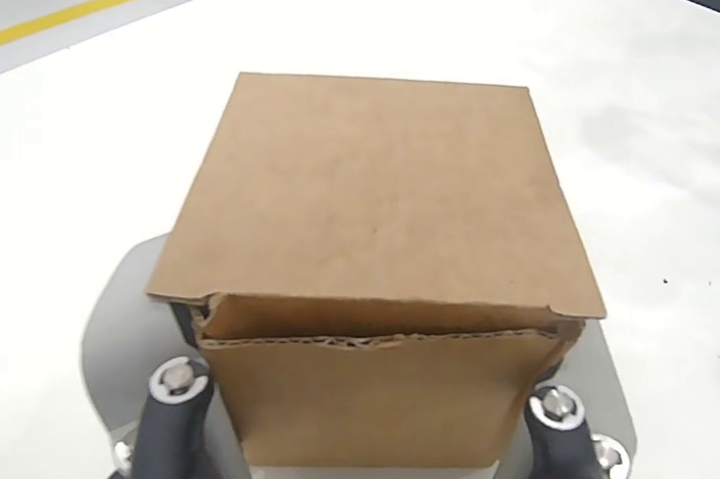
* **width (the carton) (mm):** 86
